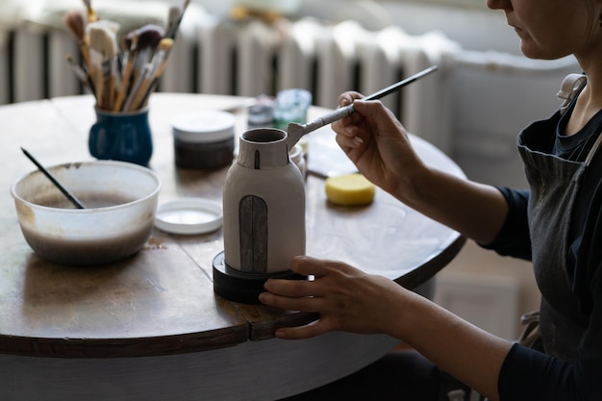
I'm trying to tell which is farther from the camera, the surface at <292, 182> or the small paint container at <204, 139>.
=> the small paint container at <204, 139>
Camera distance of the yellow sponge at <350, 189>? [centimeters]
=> 201 centimetres
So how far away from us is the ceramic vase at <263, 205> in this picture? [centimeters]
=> 166 centimetres
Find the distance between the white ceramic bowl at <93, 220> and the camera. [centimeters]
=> 176 centimetres
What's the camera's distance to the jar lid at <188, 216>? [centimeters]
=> 196 centimetres
